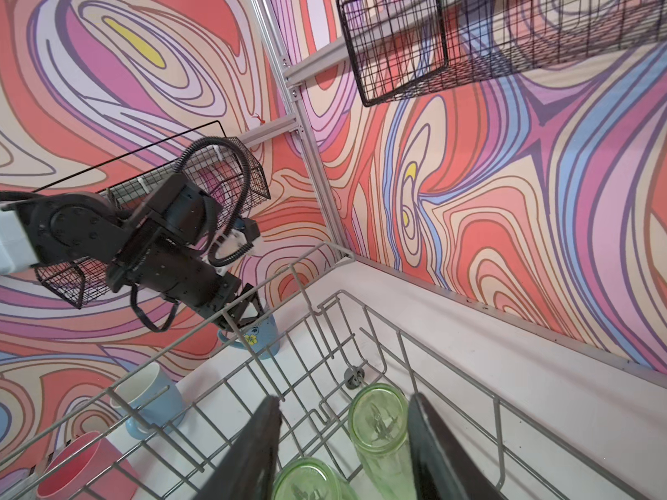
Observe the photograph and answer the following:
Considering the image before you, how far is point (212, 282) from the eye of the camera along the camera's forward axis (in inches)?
15.26

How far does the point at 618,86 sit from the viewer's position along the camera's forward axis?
0.28 m

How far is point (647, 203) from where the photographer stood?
29.6cm

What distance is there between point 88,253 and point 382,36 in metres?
0.45

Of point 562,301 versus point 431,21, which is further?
point 562,301

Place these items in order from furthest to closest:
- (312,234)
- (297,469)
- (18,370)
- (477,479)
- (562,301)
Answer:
(312,234), (18,370), (562,301), (297,469), (477,479)

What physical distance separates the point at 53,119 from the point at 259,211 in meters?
0.39

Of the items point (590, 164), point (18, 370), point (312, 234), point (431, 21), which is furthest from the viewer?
point (312, 234)

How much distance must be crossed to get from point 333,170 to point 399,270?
300 millimetres

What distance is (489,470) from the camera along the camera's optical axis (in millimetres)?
316

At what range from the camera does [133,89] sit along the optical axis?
20.88 inches

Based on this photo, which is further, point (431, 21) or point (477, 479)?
point (431, 21)

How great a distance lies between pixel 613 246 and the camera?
33.7cm

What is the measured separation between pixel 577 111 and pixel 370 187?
0.40 metres

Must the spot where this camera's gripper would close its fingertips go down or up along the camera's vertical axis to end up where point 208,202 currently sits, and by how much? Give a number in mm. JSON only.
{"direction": "up", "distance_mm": 103}

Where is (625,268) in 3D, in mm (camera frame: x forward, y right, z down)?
(335, 358, 21)

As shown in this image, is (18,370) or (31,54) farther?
(18,370)

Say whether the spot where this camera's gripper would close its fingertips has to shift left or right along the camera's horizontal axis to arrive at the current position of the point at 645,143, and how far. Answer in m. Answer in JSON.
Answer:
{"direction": "right", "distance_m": 0.317}

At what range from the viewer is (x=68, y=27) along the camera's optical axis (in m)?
0.47

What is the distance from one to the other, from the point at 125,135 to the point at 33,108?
0.12 meters

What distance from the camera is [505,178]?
1.327ft

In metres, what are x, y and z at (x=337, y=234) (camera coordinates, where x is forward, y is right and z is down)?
(0.845, 0.012, -0.044)

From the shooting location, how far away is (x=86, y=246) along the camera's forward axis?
0.28 meters

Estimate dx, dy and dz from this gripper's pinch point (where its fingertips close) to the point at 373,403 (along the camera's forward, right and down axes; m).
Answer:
(0.194, 0.041, 0.099)

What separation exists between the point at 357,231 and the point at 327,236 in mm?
107

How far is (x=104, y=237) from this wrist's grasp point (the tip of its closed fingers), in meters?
0.30

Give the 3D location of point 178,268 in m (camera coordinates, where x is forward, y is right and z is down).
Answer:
(0.346, -0.189, 0.021)
